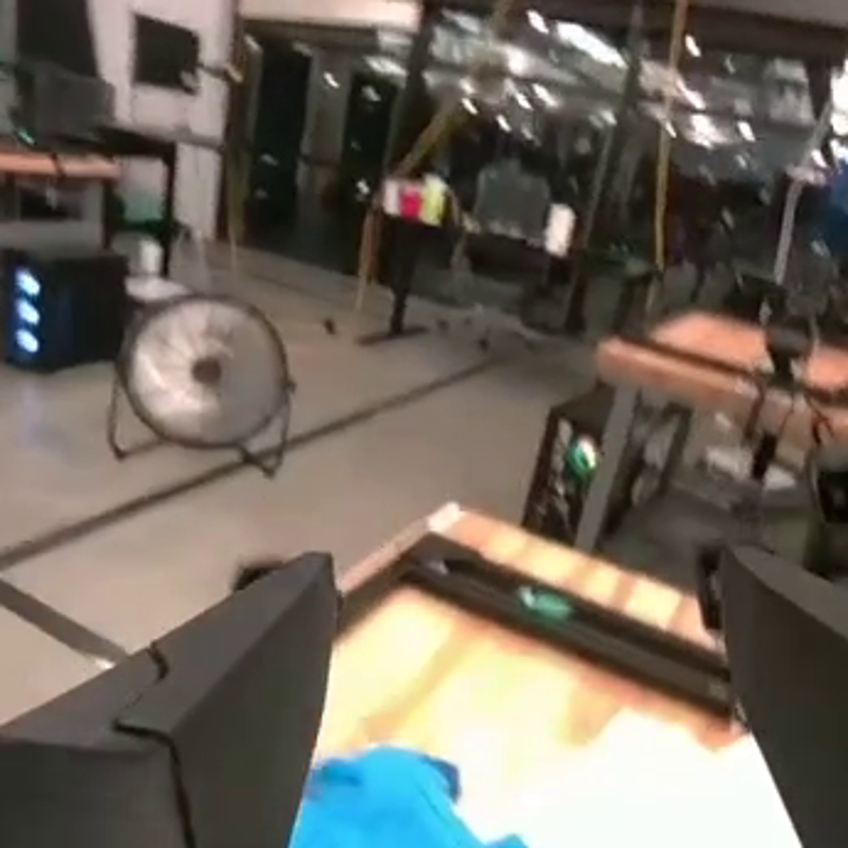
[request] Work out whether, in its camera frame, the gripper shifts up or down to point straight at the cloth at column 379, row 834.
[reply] down
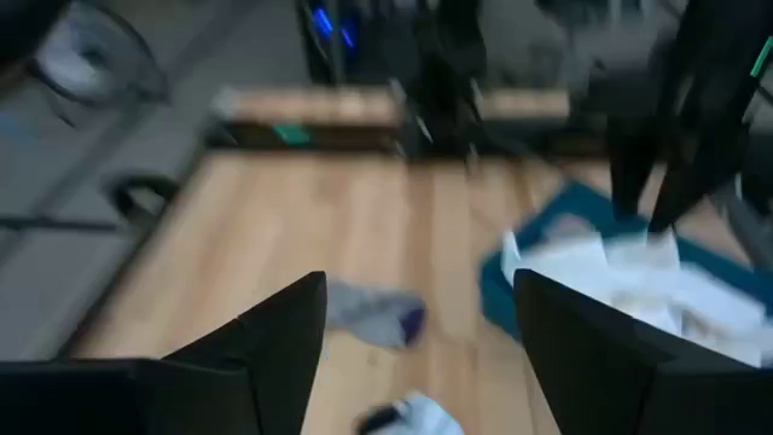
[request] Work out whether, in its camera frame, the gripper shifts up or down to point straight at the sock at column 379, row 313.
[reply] down
